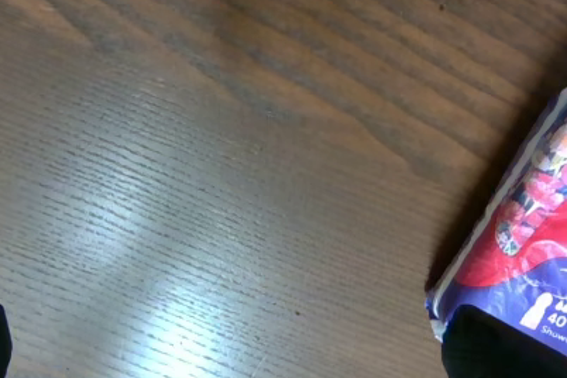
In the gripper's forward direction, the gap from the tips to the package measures 6.9 cm.
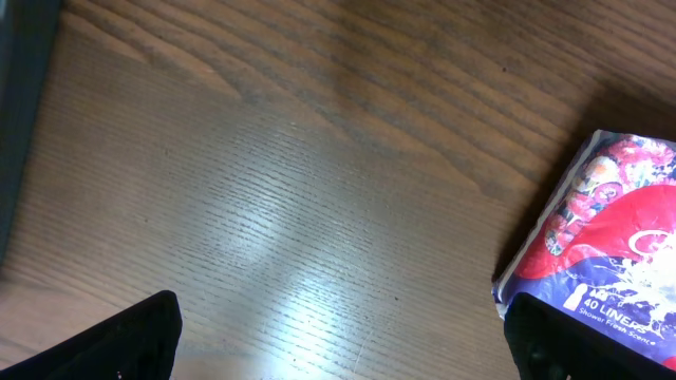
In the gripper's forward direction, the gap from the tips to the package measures 6.8 cm.
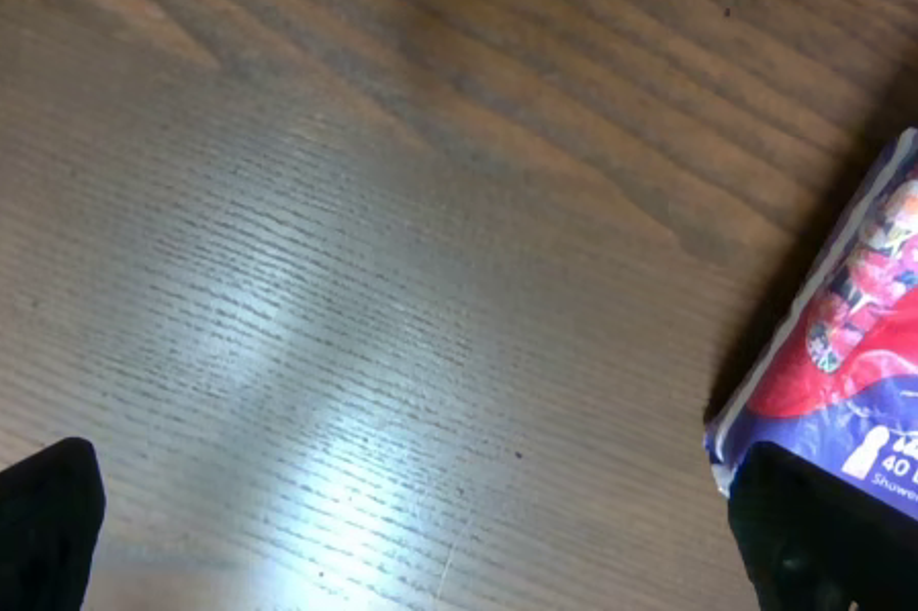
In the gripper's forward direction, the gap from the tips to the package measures 6.8 cm.
